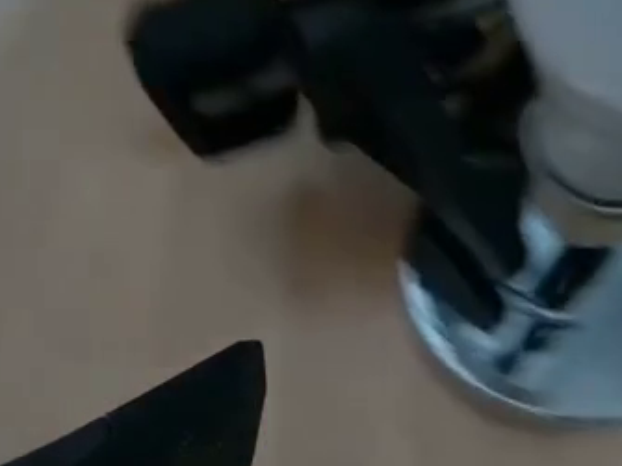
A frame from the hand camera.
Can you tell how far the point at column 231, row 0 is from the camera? 6.4 inches.
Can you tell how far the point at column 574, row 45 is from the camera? 3.2 inches.
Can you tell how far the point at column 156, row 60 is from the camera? 6.3 inches.
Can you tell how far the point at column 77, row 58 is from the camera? 11.0 inches.
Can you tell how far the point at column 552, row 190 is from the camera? 5.2 inches.
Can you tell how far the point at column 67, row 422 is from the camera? 7.5 inches.
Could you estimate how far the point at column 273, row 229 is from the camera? 8.5 inches.
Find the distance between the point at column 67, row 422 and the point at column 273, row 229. 3.5 inches.
